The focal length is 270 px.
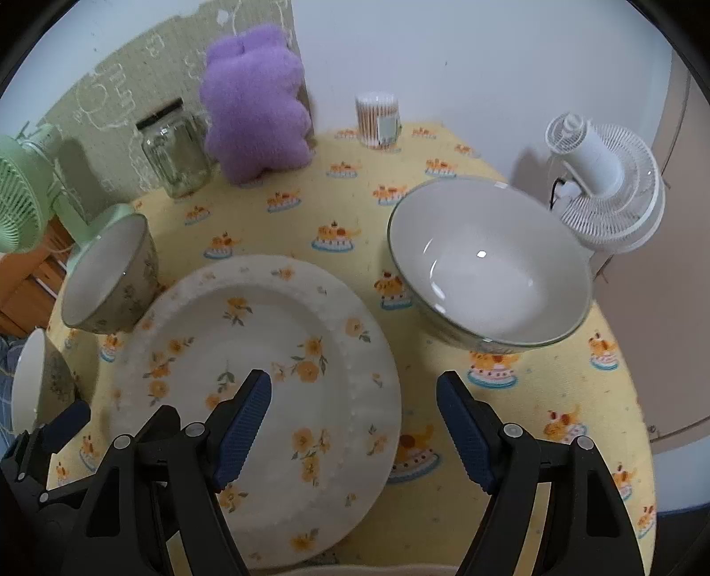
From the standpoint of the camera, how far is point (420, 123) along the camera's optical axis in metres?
0.374

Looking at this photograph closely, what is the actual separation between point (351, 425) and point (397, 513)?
66 mm

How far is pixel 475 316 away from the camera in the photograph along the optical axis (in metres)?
0.173

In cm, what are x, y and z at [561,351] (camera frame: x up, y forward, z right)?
(-3.6, 16.1, 15.8)

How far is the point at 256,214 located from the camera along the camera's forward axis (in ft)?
0.879

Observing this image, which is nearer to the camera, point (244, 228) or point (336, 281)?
point (336, 281)

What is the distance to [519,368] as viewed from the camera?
16.0 centimetres

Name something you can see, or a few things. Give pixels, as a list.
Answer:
- large bowl (111, 275)
- white fan (608, 177)
- small bowl (31, 381)

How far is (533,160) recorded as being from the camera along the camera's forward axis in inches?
18.42

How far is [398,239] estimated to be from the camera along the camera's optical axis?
0.464ft

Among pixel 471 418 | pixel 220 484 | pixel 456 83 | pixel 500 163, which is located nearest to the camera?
pixel 220 484

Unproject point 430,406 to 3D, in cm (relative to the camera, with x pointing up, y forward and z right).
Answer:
(-6.3, 15.5, 4.8)

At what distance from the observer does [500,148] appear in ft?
1.448

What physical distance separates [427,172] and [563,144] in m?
0.274

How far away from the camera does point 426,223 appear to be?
0.162 metres

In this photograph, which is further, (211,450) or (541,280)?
(541,280)

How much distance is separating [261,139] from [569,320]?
1.085ft

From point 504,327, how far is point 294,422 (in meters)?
0.149
